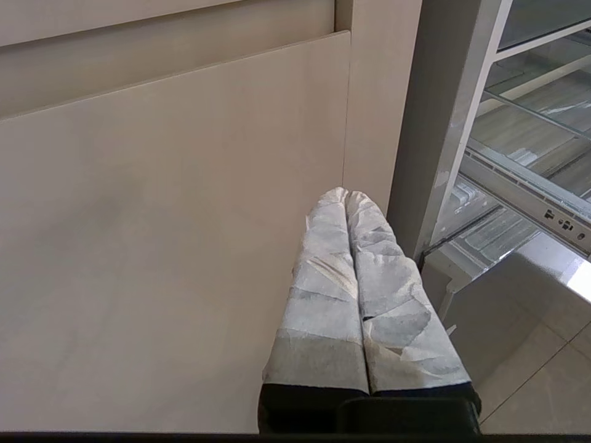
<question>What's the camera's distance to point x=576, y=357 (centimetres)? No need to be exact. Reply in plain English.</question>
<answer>Roughly 115 cm from the viewpoint.</answer>
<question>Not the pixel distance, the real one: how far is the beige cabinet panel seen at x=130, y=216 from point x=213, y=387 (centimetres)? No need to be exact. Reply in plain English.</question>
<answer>Around 26 cm.</answer>
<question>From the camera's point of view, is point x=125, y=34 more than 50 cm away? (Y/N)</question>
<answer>N</answer>
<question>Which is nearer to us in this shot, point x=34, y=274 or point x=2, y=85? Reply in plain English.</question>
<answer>I'd say point x=2, y=85.</answer>
